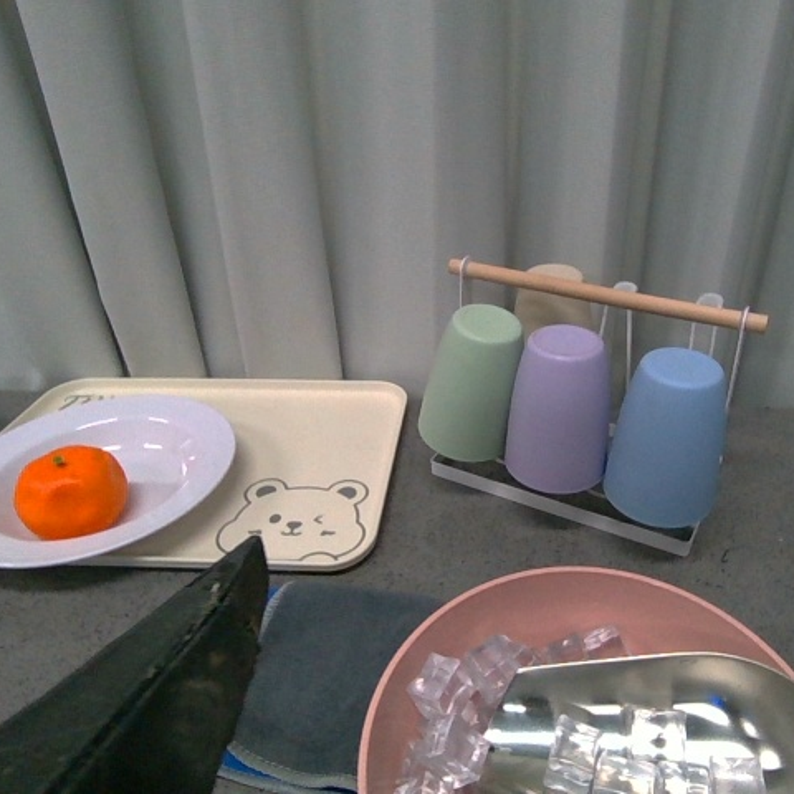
1. How far forward until the jaws are level with the pink ice bowl at <420, 697>? Round it.
roughly 5 inches
2. Please tell me if, in the camera image, the end effector must shift up or down to be aimed at the pink ice bowl at <420, 697>.
down
3. can u tell if the pink ice bowl at <420, 697> is left or right of gripper
left
